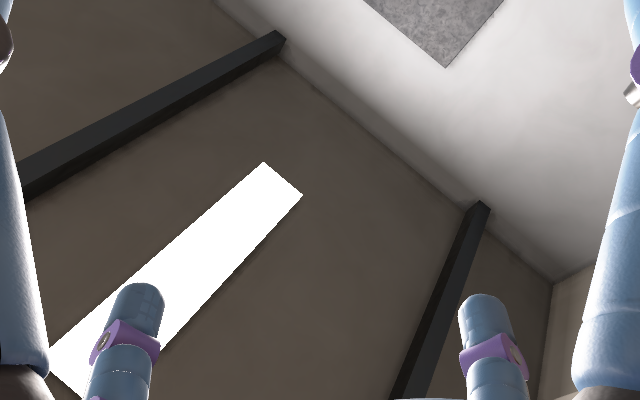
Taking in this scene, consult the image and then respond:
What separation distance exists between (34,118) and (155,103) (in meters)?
0.53

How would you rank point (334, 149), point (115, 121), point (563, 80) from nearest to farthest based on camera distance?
point (115, 121) → point (563, 80) → point (334, 149)

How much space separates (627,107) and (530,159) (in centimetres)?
57.2

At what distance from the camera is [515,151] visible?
115.58 inches

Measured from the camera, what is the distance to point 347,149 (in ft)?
10.19

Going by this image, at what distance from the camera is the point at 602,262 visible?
6.5cm

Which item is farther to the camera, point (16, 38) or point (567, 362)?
point (567, 362)

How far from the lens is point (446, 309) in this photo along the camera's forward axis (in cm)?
247.8

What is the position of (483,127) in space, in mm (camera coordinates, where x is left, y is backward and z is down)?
(-1009, -2947, -447)

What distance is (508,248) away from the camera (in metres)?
3.32

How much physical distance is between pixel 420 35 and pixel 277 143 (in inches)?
41.30

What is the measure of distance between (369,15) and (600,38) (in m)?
1.26

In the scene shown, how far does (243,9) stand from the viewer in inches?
128.88

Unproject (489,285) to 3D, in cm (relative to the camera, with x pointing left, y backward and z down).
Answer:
(-106.3, -299.4, 53.6)

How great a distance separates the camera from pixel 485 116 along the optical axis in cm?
290.5

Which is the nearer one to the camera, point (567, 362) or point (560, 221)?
point (567, 362)

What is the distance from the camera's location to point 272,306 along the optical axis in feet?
7.15

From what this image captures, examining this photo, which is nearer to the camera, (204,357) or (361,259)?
(204,357)

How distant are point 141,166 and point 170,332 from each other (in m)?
0.85

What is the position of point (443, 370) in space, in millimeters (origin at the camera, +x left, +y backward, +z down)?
(-629, -2433, 869)

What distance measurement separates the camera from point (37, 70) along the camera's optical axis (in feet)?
7.60

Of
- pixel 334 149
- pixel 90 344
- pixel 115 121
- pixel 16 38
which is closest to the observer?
pixel 90 344

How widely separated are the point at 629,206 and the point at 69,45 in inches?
114.28
